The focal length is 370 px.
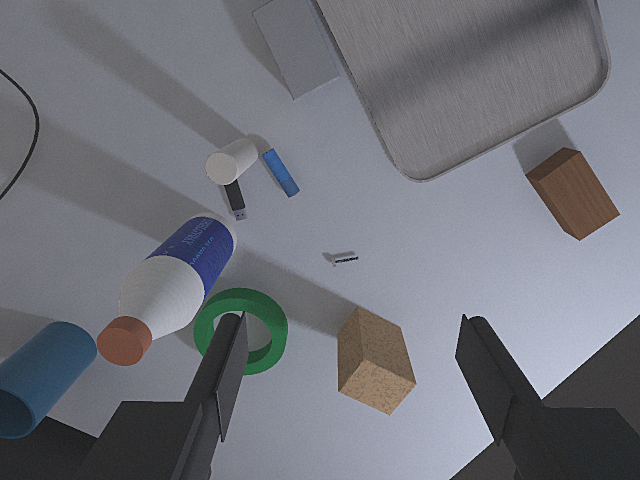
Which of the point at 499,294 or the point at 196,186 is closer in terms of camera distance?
the point at 196,186

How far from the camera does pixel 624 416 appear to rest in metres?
1.630

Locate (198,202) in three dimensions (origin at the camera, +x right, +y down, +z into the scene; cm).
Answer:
(-13.0, -4.0, 39.9)

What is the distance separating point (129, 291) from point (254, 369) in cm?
22.7

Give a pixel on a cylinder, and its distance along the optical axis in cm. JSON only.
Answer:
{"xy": [231, 161], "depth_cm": 29.4}

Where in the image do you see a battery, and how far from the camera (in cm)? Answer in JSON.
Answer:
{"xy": [280, 173], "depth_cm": 37.0}

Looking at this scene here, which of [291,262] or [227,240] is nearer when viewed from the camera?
[227,240]

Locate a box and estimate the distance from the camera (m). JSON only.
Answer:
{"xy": [373, 361], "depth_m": 0.357}

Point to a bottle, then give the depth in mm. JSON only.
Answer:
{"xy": [168, 287], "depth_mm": 273}

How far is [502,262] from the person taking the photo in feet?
1.358

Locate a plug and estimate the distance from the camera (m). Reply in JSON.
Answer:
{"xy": [236, 200], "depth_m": 0.389}

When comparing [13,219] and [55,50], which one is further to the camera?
[13,219]

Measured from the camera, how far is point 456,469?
0.538m

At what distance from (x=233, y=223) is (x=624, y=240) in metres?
0.422

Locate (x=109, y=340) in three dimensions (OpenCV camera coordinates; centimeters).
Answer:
(-13.4, 6.4, 23.7)

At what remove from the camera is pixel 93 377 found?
19.51 inches

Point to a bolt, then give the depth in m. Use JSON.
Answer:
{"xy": [342, 260], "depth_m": 0.413}

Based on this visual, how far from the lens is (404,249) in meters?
0.412

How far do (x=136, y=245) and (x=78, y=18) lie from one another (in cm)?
22.3

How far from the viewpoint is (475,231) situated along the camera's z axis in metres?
0.401

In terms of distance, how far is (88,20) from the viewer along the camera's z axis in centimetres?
33.8

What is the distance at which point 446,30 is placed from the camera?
329mm

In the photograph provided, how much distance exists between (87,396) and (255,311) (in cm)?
29.2
